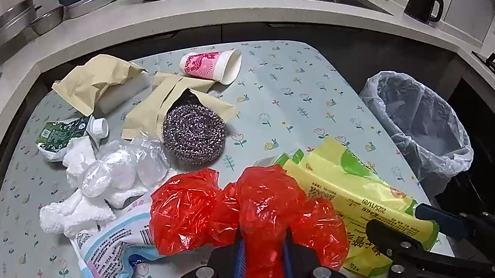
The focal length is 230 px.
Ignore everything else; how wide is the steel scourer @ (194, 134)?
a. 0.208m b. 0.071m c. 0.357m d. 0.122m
b.
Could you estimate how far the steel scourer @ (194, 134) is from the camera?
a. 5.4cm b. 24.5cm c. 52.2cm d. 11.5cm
b.
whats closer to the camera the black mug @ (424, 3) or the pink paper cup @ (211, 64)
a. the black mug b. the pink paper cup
b.
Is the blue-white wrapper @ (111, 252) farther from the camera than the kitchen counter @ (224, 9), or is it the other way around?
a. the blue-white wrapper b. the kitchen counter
b.
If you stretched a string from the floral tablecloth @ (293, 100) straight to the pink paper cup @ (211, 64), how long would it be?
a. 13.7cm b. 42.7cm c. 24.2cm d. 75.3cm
a.
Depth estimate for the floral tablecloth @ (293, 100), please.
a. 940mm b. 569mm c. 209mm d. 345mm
d.
